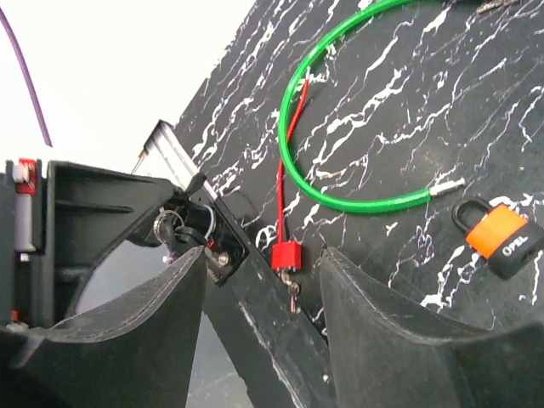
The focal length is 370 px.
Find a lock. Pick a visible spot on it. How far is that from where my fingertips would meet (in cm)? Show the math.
Where the fingertips would meet: at (261, 255), depth ≈ 14.9 cm
Lock: at (505, 237), depth ≈ 28.8 cm
Ahead = object depth − fingertip depth = 28.8 − 14.9 = 13.9 cm
Right of the fingertips ≈ 19.0 cm
Down from the fingertips ≈ 0.4 cm
Total distance = √(ahead² + right² + down²) = √(13.9² + 19.0² + 0.4²) = 23.5 cm
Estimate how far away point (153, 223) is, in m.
0.454
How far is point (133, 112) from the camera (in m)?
0.737
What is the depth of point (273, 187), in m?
0.507
